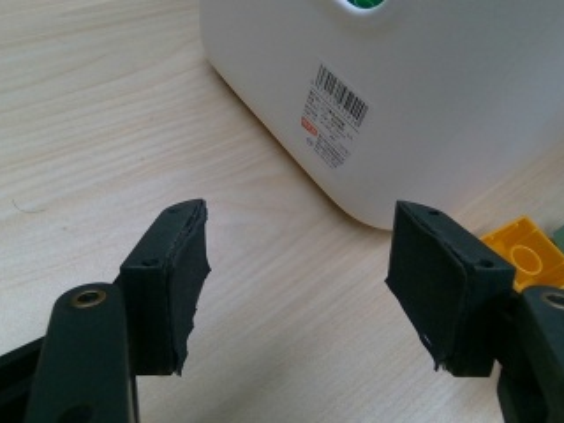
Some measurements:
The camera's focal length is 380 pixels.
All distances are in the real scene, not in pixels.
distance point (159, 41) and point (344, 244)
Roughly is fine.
17 cm
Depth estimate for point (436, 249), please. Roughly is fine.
8 cm
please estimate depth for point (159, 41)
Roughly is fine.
23 cm
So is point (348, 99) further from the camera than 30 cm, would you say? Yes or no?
no
